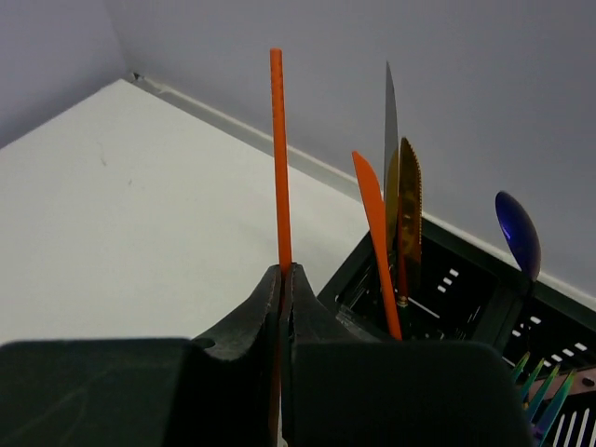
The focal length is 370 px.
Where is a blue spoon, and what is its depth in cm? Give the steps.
Location: (516, 223)
Edge pixels: (503, 191), (537, 276)
Span in the image = √((537 − 503)² + (276 − 191)²) = 92 px
Physical span ≈ 5.3 cm
Distance = focal length × physical span ÷ span in the image = 370 × 5.3 ÷ 92 = 21.3 cm
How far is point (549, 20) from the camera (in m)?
0.24
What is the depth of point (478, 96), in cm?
30.4
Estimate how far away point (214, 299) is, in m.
0.35
